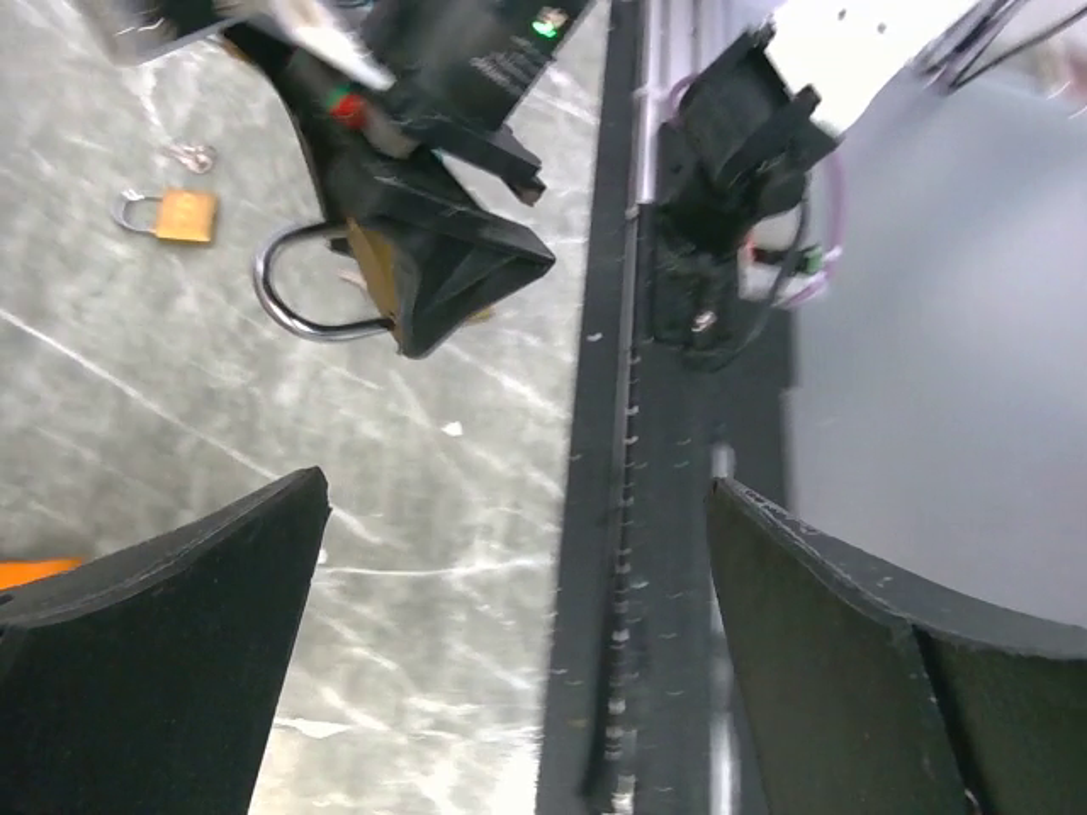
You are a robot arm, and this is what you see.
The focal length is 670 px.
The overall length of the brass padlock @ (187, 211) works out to 63 millimeters.
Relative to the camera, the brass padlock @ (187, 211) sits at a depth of 415 millimeters.
